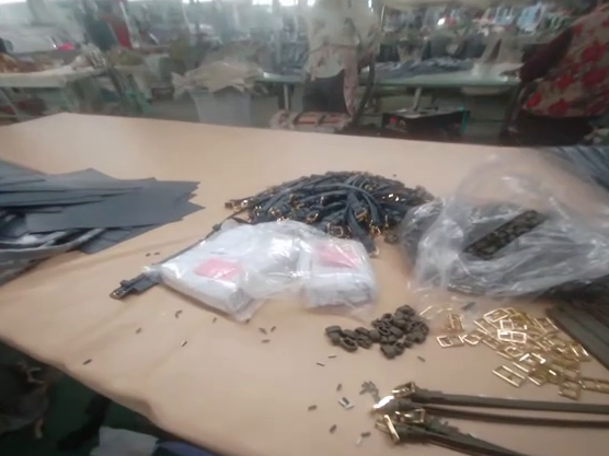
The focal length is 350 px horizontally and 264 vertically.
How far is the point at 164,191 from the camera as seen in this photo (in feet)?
2.857

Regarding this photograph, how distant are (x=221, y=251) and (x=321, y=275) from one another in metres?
0.170

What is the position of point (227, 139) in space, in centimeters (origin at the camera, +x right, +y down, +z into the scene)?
(-40.2, -57.3, 200.1)

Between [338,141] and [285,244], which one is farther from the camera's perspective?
[338,141]

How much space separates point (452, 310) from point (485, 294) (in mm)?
48

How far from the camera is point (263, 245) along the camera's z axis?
0.522 meters

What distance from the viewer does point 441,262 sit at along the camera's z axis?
472mm

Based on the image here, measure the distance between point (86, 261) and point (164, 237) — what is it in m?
0.152

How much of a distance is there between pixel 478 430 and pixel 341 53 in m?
2.941

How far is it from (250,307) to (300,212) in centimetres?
26.0

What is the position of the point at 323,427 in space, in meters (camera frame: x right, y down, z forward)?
(0.020, 0.257, 0.289)

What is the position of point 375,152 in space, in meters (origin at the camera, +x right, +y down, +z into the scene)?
(0.315, -0.422, 1.752)

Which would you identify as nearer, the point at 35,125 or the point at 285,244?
the point at 285,244

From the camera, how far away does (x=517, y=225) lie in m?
0.569

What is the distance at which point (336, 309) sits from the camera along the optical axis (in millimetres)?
457

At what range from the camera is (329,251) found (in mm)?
504

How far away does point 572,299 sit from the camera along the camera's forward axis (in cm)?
47.0

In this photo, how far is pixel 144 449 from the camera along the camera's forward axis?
797 mm

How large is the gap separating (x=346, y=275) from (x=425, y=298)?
112 mm

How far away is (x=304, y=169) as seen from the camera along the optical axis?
1.867 metres
